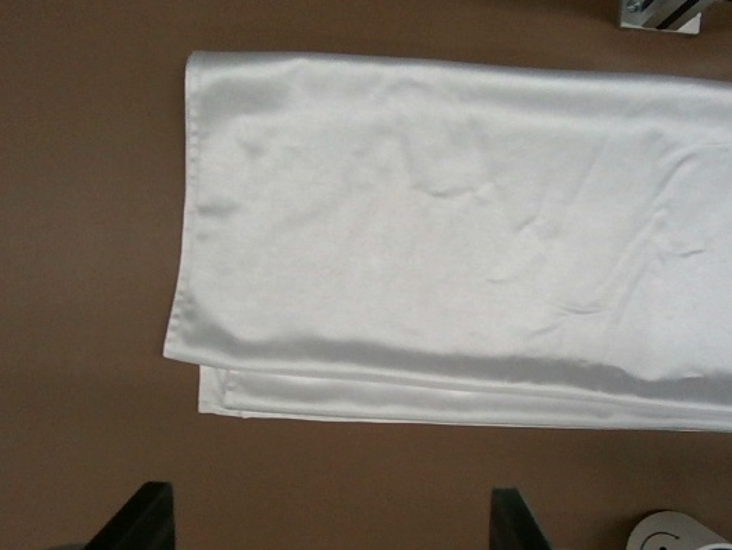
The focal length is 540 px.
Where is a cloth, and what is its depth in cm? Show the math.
Position in the image: (425, 242)
Endpoints: (485, 423), (497, 67)
Apparent size = √((497 − 485)² + (423 − 67)²) = 356 px
Physical size ≈ 35.5 cm
Depth = focal length × physical size ÷ apparent size = 540 × 35.5 ÷ 356 = 53.8 cm
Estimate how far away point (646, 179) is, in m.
0.543
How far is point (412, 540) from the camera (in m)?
0.553
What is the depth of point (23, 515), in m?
0.548
